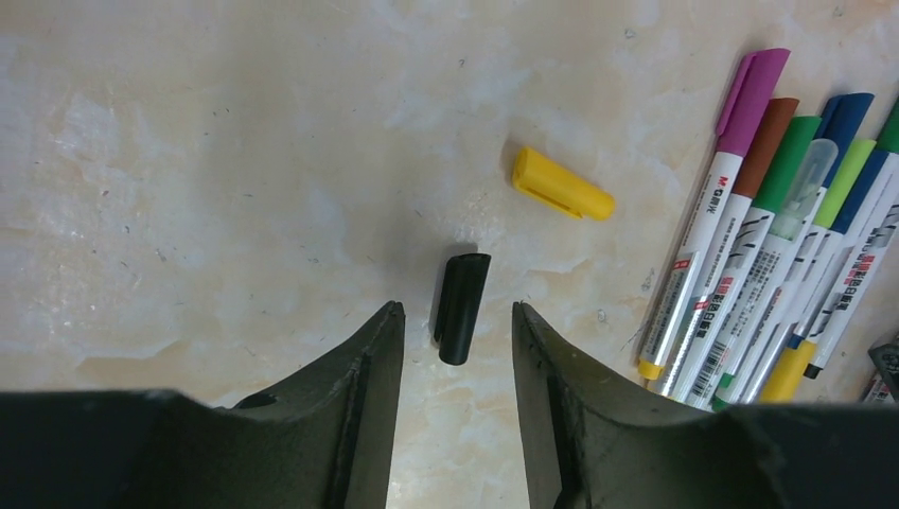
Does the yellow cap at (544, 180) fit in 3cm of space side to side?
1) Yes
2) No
1)
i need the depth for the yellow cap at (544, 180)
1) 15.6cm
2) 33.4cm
1)
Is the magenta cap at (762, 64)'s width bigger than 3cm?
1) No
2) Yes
1)
